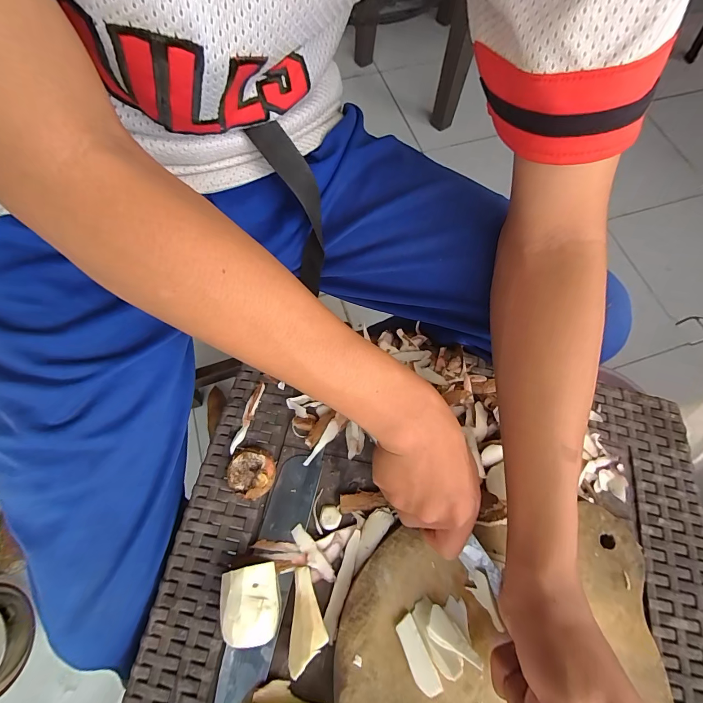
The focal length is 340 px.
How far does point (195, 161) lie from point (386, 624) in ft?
1.216

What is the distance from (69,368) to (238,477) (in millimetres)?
152

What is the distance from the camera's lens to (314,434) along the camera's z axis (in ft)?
1.035

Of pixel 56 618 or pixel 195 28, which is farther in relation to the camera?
pixel 56 618

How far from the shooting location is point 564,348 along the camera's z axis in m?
0.227

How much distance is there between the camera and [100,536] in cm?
25.6

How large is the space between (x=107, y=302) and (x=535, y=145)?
1.022ft

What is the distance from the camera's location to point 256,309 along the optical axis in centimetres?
17.9

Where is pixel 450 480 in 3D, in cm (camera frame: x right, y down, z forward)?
(6.7, 8.8, 23.4)

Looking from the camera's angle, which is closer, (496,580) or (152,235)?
(152,235)

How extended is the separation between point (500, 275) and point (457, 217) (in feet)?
0.233

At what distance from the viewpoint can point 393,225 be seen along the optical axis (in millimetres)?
310

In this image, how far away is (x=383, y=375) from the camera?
21.8cm

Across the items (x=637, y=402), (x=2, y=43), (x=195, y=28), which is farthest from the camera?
(x=637, y=402)

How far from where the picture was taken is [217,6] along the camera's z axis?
0.462 ft

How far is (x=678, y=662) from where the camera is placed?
26.5 centimetres

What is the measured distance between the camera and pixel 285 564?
0.282 meters

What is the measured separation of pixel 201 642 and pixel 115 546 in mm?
100

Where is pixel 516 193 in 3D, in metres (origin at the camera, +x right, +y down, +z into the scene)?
(0.119, -0.113, 0.247)

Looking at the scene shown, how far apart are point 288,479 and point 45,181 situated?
0.259 m

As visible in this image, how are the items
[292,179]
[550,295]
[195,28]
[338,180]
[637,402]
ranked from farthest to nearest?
[637,402], [338,180], [292,179], [550,295], [195,28]

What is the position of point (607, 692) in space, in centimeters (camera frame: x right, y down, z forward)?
(13.5, 18.0, 18.1)

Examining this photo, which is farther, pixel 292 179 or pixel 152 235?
pixel 292 179
